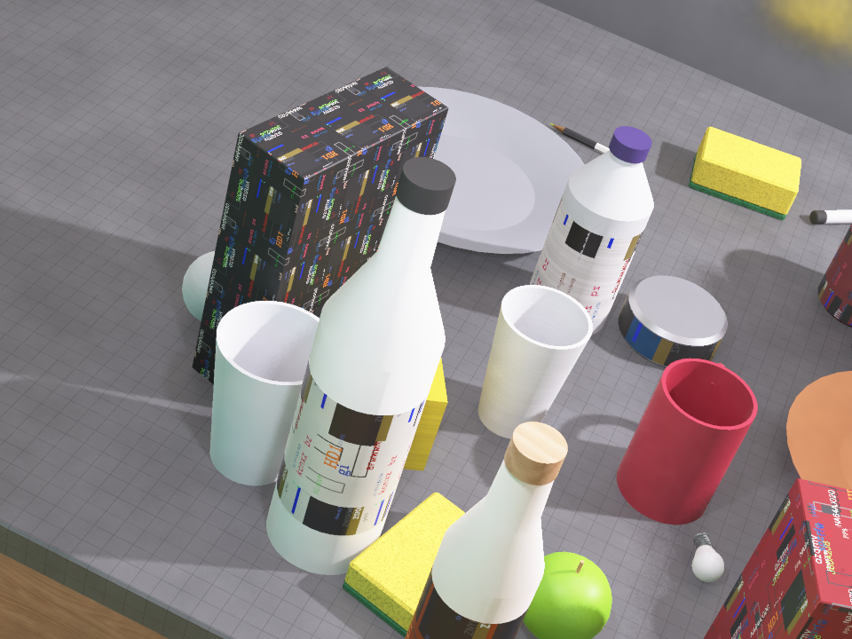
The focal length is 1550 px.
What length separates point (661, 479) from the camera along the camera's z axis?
1098 mm

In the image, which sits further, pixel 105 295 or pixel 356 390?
pixel 105 295

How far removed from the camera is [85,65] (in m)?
1.377

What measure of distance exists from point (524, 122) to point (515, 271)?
0.203 m

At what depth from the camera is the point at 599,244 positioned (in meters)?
1.194

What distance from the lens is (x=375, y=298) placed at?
2.890ft

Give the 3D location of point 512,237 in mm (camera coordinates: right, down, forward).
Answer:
(74, -70, 1321)

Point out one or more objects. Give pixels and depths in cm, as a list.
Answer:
- bottle (494,548): 83.8 cm

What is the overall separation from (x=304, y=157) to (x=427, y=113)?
0.114m

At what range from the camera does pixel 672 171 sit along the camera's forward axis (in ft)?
4.856

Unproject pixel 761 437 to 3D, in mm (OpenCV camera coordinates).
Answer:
(264, 93, 1219)

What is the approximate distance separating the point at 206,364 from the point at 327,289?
0.106 m

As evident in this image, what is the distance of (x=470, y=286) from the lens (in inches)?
50.14

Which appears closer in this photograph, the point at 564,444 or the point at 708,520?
the point at 564,444

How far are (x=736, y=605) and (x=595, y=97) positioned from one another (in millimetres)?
703

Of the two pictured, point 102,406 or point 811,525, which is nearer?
point 811,525

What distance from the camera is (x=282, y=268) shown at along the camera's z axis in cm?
101.6

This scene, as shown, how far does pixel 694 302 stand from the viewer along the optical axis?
1272 millimetres
